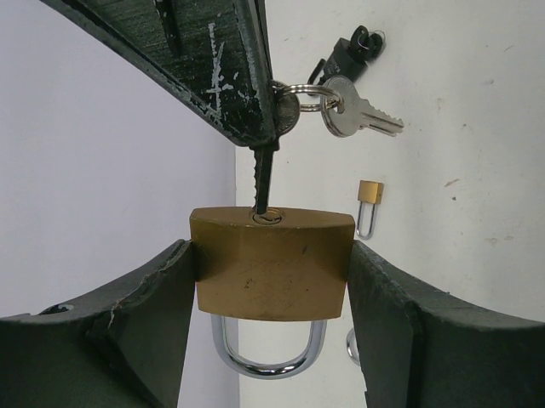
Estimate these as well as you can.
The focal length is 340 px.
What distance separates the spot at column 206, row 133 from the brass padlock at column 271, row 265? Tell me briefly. roughly 25.8 inches
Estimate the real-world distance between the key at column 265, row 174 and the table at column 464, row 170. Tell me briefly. About 11.2 inches, straight-line.
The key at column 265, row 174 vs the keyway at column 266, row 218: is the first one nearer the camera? yes
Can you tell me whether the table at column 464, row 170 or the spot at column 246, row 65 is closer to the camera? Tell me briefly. The nearer one is the spot at column 246, row 65.
